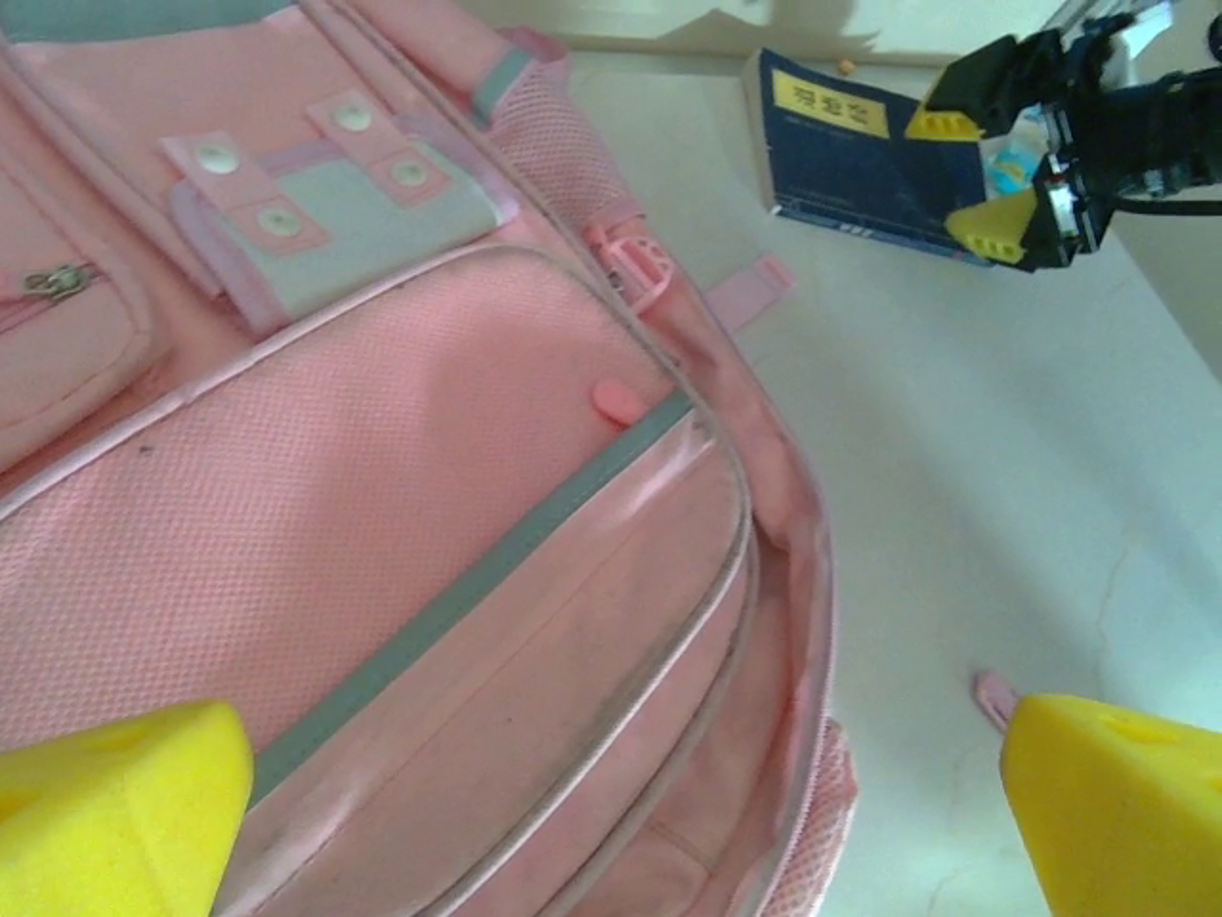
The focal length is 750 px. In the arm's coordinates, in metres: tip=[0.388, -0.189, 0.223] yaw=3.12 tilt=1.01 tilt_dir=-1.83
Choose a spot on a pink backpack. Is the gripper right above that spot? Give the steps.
Pink backpack: at (382, 535)
Spot straight below the gripper: (463, 800)
Offset right in the image: about -0.031 m
Offset up in the image: about 0.069 m
Image right, in the arm's axes = (cos(yaw), sin(yaw)) = (cos(3.12), sin(3.12)) = (-1.000, 0.022)
Image up, in the arm's axes = (-sin(yaw), cos(yaw)) = (-0.022, -1.000)
Move = offset right * image right + offset up * image up = -0.031 * (-1.000, 0.022) + 0.069 * (-0.022, -1.000) = (0.029, -0.070) m
Goal = tip + move = (0.388, -0.189) + (0.029, -0.070) = (0.417, -0.259) m
Length of the move = sqrt(0.029^2 + (-0.070)^2) = 0.076 m
Lined up (within 0.02 m)? 0.076 >= 0.02, so no
